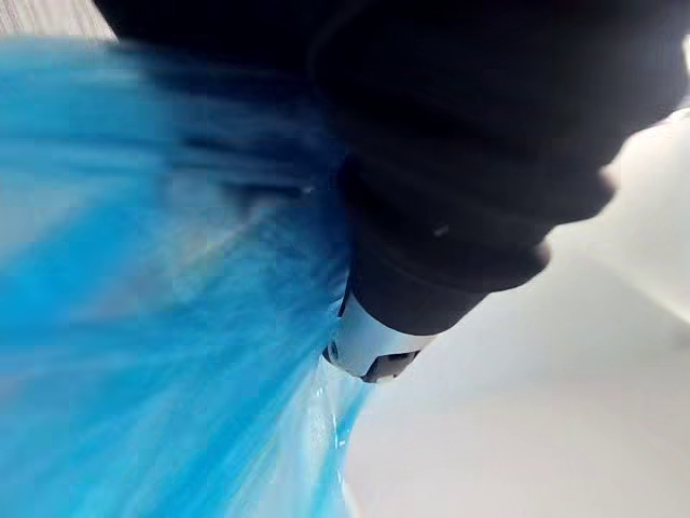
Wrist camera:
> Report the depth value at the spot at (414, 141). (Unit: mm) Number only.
72
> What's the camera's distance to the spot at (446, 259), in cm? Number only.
10
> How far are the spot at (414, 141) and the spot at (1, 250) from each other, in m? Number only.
0.14
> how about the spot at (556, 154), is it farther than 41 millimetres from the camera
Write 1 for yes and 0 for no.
1
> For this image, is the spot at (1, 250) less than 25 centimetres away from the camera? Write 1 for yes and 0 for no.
1
